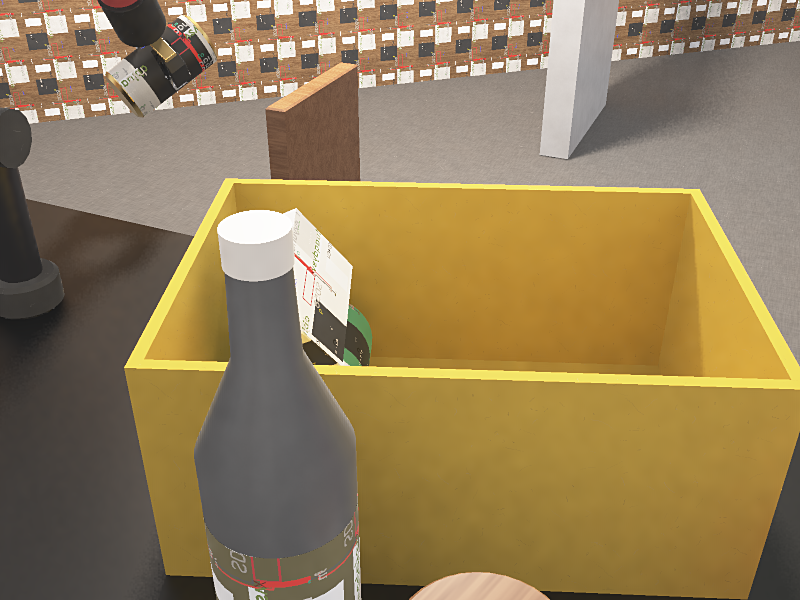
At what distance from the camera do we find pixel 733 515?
531 millimetres

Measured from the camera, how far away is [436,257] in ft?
2.412

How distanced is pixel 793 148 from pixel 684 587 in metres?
2.604

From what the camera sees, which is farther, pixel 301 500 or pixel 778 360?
pixel 778 360

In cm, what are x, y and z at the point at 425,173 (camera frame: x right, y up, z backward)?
(7.7, 38.2, -266.5)

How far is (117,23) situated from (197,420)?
58.7 centimetres

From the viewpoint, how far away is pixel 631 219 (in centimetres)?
70.8

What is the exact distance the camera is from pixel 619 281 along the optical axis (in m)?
0.738

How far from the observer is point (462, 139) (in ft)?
9.513

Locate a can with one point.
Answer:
(147,74)

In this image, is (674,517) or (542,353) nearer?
(674,517)

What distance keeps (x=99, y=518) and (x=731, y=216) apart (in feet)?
7.052

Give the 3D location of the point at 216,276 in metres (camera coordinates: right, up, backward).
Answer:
(-0.138, 0.018, -0.662)

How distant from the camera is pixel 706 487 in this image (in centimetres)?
52.1

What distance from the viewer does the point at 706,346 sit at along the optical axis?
2.107 feet

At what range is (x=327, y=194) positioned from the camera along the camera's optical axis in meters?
0.710

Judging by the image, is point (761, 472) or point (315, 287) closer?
point (761, 472)

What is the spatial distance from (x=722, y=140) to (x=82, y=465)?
2.654 metres
